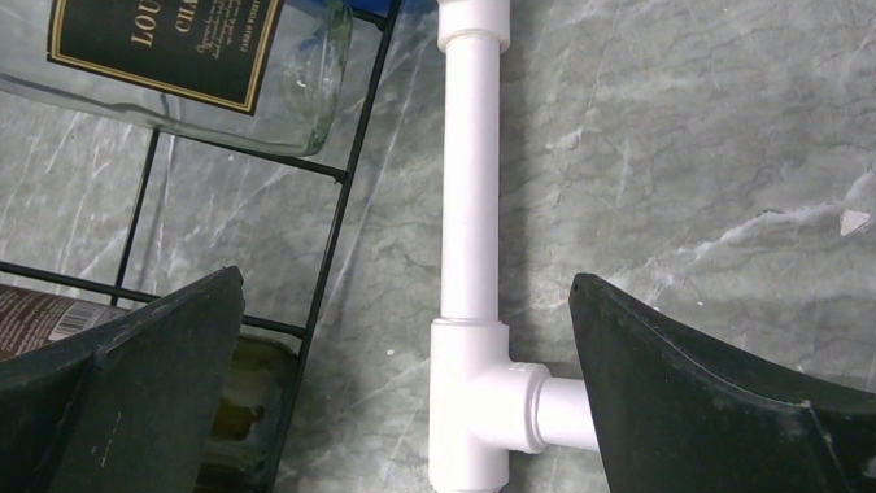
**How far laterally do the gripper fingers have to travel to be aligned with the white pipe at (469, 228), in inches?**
right by 0.9 in

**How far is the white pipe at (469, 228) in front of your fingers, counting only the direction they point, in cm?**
6.9 cm

